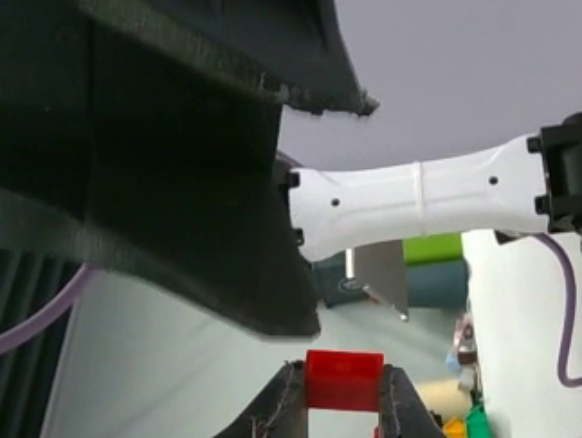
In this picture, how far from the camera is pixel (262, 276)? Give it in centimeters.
16.1 centimeters

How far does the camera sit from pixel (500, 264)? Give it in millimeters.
2722 millimeters

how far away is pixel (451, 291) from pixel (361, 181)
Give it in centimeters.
239.7 centimeters

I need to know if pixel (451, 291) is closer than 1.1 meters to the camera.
nope

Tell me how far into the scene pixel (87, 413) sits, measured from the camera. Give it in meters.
3.418 meters

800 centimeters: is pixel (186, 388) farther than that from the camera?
nope

